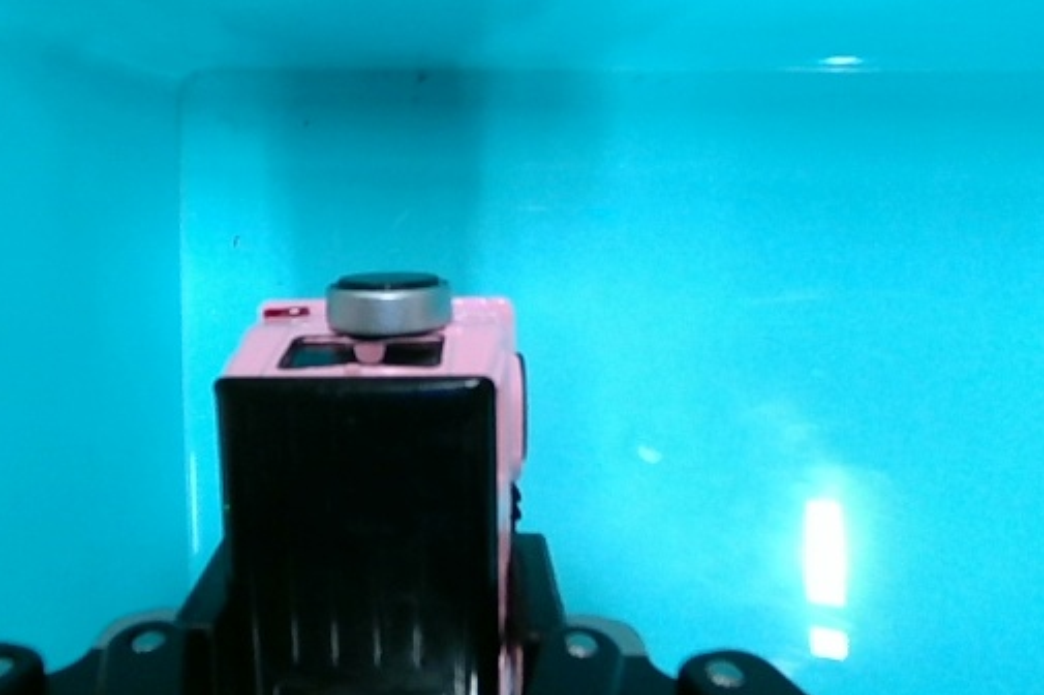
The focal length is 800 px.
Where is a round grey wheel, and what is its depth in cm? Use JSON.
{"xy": [389, 303], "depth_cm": 11.8}
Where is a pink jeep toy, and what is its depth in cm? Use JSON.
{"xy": [482, 354], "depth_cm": 11.4}
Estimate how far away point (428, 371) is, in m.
0.108
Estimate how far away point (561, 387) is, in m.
0.196
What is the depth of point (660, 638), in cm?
19.9
